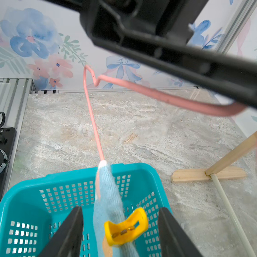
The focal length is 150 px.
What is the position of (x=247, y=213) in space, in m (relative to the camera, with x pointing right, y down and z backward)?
(0.299, 0.197, -0.398)

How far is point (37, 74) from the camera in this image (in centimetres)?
54.1

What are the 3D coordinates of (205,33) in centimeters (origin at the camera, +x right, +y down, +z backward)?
(28.6, -32.9, -57.9)

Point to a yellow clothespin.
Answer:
(126, 227)

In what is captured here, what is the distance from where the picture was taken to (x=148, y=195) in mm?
311

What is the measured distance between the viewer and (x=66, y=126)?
456 mm

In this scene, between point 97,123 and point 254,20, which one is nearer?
point 97,123

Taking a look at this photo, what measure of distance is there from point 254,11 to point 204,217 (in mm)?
623

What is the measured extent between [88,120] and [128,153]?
6.34 inches

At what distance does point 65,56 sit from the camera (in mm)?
516

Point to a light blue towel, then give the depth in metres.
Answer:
[107,191], 0.139 metres

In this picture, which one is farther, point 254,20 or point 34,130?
point 254,20

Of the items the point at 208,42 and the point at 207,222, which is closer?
the point at 207,222

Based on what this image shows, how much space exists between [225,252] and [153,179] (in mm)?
231

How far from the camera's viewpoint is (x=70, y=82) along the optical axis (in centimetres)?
59.6

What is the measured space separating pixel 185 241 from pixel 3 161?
43.2 centimetres

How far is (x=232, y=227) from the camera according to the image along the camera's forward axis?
37.1 cm

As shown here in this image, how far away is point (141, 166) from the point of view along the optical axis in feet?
1.000

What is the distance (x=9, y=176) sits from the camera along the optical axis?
34.9 centimetres
